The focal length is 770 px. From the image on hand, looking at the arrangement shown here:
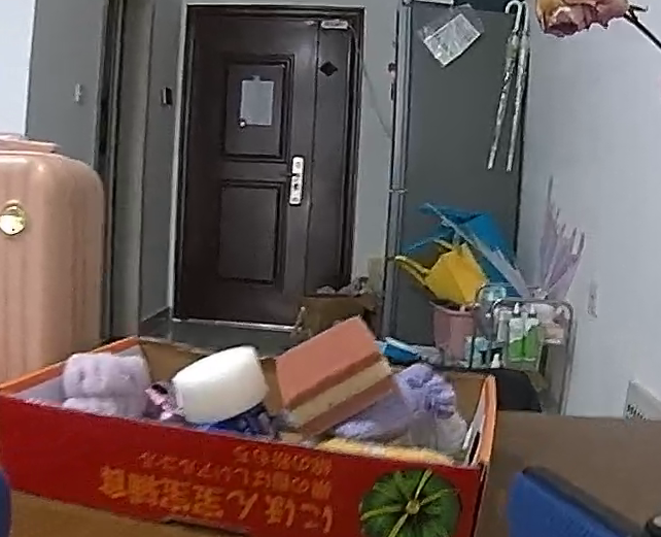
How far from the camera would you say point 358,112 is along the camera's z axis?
493.0 centimetres

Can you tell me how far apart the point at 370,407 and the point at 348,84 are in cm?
460.6

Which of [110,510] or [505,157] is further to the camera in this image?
[505,157]

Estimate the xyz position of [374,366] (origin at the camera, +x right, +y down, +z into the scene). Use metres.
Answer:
(0.028, 0.061, 0.480)

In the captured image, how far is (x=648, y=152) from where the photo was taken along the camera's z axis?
163.9 centimetres

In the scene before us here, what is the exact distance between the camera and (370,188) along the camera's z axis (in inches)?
195.92

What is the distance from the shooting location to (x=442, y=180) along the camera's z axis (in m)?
3.22

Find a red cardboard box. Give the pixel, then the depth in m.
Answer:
(250,492), 0.448 m

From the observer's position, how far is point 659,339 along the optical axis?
4.931 ft

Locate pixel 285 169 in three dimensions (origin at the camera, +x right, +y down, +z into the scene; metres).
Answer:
(-0.289, -0.645, 4.991)

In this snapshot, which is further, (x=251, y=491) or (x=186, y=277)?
(x=186, y=277)

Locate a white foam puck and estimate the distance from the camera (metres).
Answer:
(221, 386), 0.500 metres

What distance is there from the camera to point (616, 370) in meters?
1.76

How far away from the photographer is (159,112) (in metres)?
4.59

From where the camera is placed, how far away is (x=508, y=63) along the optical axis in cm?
314.7

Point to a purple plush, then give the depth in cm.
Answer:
[106,386], 50.4 cm

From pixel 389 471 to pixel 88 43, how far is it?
3.40m

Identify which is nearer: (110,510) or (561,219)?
(110,510)

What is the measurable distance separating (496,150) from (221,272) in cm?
242.7

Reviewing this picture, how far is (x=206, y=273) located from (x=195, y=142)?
0.88 meters
